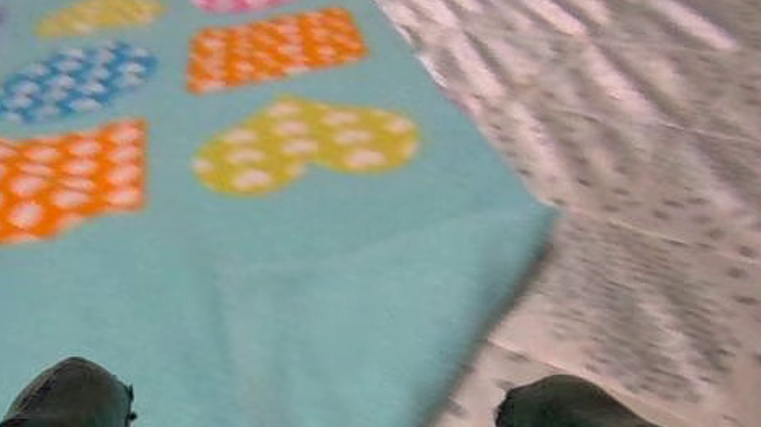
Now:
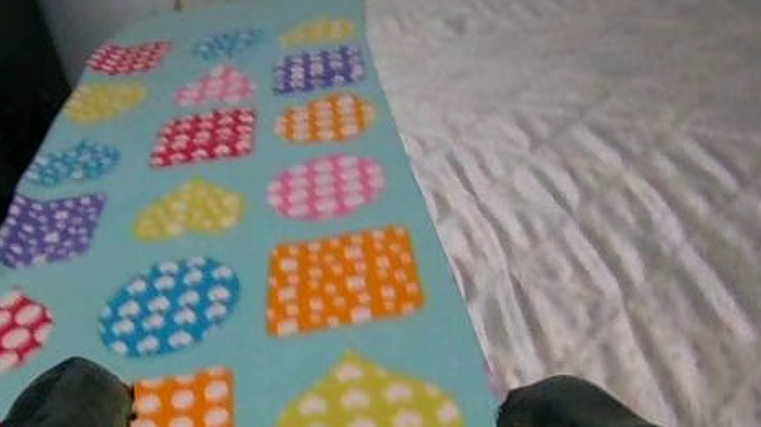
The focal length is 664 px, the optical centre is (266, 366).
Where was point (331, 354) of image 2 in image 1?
[261, 99]
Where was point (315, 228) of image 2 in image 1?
[243, 15]
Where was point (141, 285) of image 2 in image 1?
[40, 69]
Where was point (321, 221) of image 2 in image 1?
[250, 11]
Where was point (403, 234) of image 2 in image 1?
[342, 12]
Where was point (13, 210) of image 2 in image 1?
out of view
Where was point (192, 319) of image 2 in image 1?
[99, 89]
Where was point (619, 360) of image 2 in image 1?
[591, 79]
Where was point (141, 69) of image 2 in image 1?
out of view
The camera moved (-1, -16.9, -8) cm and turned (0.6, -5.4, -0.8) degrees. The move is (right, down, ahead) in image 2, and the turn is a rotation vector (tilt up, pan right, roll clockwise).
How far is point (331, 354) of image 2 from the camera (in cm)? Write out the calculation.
Same point in image 1: (261, 99)
Lens distortion: small
Without the rotation = (261, 99) rotated by (-0.6, 5.4, 0.8) degrees = (327, 106)
Parallax in y = 106 - 354 = -248 px
Pixels from centre = 106 - 366 = -260 px
Depth = (focal length * move down - pixels from centre * move ahead) / parallax = (664 * (-16.9) - (-260) * (-8)) / (-248) = (-11221.6 - 2080) / (-248) = -13301.6 / (-248) = 53.6 cm
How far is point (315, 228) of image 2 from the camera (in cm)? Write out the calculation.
Same point in image 1: (243, 15)
Lens distortion: small
Without the rotation = (243, 15) rotated by (-0.6, 5.4, 0.8) degrees = (310, 23)
Parallax in y = 23 - 228 = -205 px
Pixels from centre = 23 - 366 = -343 px
Depth = (focal length * move down - pixels from centre * move ahead) / parallax = (664 * (-16.9) - (-343) * (-8)) / (-205) = (-11221.6 - 2744) / (-205) = -13965.6 / (-205) = 68.1 cm
